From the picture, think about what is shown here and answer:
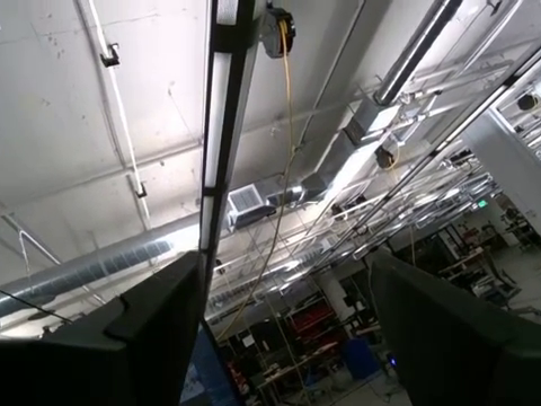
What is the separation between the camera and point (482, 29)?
3.621 metres

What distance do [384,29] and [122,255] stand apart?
121.21 inches

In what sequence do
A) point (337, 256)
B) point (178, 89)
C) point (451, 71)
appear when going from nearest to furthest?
point (178, 89) < point (451, 71) < point (337, 256)

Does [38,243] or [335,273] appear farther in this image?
[335,273]

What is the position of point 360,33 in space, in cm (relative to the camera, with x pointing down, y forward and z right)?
(-133.7, 291.2, 70.3)

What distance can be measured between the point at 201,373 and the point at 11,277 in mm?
3236

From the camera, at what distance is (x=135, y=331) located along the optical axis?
0.061m

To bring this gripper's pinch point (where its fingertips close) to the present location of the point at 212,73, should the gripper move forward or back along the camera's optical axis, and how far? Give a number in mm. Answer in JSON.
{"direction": "forward", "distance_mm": 1339}

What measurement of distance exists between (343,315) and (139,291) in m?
5.658

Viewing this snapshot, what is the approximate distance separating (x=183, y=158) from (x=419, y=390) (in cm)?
323.3

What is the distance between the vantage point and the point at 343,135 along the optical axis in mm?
4097

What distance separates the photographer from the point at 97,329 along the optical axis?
61 mm

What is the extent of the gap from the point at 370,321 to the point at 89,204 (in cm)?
411.8

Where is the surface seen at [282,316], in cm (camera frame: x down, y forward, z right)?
(167.0, 540.7, 16.9)

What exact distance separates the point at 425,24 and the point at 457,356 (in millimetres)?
3208

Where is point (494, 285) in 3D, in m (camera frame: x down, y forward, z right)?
(1.076, 4.861, 2.899)

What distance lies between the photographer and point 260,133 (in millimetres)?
3475

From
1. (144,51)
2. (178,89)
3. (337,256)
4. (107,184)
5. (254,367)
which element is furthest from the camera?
(337,256)

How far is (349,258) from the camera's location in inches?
226.78

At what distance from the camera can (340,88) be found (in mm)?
3431

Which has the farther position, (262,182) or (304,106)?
(262,182)

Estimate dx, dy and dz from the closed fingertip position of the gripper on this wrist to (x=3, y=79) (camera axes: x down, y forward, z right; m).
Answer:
(-0.678, 1.760, -1.428)

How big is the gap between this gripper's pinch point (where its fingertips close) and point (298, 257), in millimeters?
5670

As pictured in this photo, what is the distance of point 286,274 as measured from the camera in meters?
5.646

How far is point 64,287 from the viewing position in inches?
131.70

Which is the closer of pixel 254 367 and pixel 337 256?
pixel 254 367

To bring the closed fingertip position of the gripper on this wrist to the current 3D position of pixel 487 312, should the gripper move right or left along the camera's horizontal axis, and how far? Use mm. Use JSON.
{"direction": "right", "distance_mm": 35}
